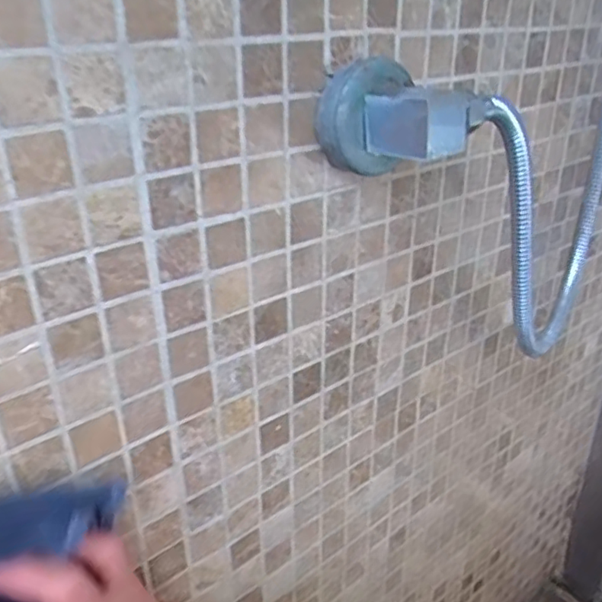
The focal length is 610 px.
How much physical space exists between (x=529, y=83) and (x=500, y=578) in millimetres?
634

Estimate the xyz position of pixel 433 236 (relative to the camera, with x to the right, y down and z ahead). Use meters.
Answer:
(0.096, -0.047, 0.441)

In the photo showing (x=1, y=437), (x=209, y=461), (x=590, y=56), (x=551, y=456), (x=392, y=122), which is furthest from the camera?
(x=551, y=456)

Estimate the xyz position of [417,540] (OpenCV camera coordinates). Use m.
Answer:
(0.115, 0.236, 0.599)

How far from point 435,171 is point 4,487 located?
1.038 feet

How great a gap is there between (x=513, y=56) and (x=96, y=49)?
30.0cm

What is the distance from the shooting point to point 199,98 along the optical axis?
28.3 cm

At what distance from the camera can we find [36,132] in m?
0.242

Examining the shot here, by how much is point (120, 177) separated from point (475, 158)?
0.269 meters

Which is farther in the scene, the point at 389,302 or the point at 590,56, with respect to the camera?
the point at 590,56

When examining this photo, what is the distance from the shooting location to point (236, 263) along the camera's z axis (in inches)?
13.05

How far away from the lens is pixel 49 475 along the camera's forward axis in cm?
29.6

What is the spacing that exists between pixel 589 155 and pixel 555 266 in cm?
10.8

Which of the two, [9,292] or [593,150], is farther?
[593,150]

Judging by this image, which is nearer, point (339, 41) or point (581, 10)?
point (339, 41)

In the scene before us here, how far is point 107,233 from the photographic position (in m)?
0.277

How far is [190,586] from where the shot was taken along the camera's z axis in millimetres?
397

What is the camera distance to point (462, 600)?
728mm

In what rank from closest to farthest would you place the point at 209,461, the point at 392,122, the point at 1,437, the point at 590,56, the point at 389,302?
the point at 1,437 < the point at 392,122 < the point at 209,461 < the point at 389,302 < the point at 590,56

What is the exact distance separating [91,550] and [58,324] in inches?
4.51

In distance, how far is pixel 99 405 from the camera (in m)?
0.304

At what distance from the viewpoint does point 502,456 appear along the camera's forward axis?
0.664m

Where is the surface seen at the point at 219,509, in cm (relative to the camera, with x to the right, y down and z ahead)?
(-5.2, 13.3, 38.8)
